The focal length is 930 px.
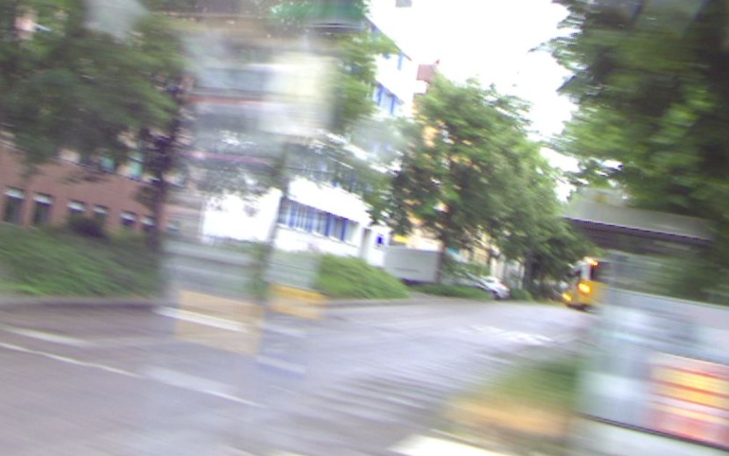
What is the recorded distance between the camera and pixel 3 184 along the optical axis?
29.6m

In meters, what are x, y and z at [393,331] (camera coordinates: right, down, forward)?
(0.59, 2.26, 21.46)

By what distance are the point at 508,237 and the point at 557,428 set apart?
185 ft

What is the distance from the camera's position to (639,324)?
8.30m

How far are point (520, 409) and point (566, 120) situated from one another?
88.2ft

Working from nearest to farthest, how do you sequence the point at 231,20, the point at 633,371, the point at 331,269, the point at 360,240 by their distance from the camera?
the point at 231,20 → the point at 633,371 → the point at 331,269 → the point at 360,240

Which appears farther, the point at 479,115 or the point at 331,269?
the point at 479,115

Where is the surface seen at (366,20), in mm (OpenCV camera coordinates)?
(-7, -753, 3590)

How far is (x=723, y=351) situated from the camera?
26.5ft

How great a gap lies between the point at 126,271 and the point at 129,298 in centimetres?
120

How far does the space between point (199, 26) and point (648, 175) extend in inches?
1326

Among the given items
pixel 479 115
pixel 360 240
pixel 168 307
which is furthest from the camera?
pixel 360 240

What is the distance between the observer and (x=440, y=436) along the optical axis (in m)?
8.37

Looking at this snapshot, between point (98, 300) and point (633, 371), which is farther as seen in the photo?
point (98, 300)

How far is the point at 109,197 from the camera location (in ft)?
117

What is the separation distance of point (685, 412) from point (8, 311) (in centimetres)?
1024

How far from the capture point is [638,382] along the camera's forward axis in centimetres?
824

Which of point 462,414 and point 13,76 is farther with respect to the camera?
point 13,76

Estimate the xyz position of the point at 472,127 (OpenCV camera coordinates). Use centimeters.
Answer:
(529, -502, 5003)

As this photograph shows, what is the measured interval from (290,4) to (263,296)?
22.0 metres

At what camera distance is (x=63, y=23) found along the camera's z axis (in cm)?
1971

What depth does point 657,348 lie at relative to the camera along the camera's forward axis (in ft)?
27.1

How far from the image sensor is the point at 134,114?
19595mm
